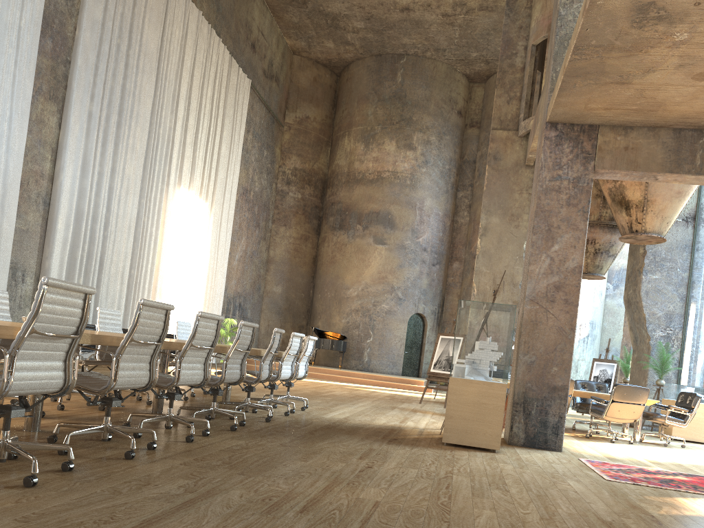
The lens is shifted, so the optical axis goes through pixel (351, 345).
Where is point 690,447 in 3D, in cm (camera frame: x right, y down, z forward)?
(546, 165, 974)

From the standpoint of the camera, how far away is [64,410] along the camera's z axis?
5.57m

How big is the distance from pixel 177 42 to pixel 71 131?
458 cm

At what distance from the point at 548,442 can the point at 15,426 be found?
5.46 meters

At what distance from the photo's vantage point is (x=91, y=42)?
428 inches

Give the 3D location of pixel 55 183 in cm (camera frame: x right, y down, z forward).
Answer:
(-517, -283, 1052)

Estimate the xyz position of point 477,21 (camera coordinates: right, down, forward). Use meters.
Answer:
(3.88, -10.03, 18.70)

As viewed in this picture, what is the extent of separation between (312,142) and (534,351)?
17.7 meters

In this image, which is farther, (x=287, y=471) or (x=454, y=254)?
(x=454, y=254)

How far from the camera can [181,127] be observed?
14.4 m

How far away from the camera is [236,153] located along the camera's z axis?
17.8 m

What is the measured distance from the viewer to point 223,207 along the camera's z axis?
17256 millimetres

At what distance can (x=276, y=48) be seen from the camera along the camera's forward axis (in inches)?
806

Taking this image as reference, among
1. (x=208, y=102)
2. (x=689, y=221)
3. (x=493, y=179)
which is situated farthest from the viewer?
(x=208, y=102)

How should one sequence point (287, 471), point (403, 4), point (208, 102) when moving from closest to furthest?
point (287, 471)
point (208, 102)
point (403, 4)

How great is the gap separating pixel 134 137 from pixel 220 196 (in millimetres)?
4591

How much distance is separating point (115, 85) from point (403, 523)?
37.7 ft

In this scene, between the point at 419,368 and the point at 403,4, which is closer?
the point at 403,4

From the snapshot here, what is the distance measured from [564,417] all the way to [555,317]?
3.85 ft

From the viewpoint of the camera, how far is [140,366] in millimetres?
4098

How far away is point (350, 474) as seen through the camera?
421 cm

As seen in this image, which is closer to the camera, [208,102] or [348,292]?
[208,102]

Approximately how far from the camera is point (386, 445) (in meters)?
5.85
